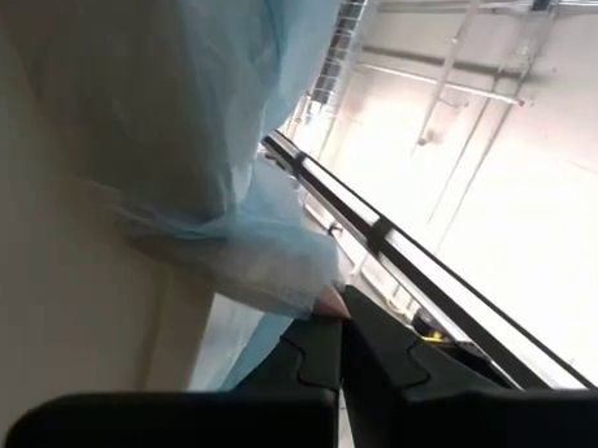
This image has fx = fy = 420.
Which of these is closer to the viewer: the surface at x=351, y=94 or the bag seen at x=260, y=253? The bag seen at x=260, y=253.
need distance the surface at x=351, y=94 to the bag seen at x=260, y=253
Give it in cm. 414.7 cm.
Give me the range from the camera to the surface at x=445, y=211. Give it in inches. 108.9 in.
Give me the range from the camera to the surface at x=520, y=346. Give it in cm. 135.6 cm.
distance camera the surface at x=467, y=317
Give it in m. 1.548 m.
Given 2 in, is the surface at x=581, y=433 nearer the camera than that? Yes.
